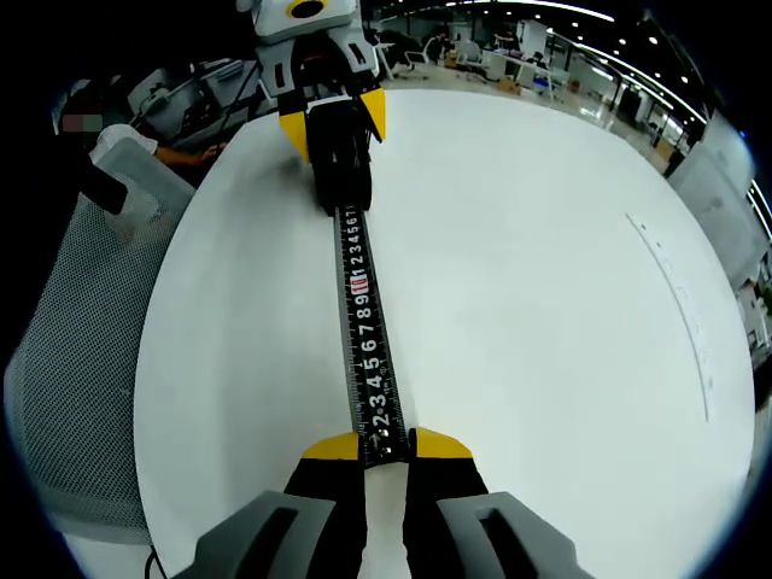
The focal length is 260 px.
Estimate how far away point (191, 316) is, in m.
0.156
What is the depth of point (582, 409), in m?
0.117
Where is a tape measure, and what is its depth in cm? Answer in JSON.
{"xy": [374, 395], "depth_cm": 11.9}
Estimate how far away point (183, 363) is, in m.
0.139
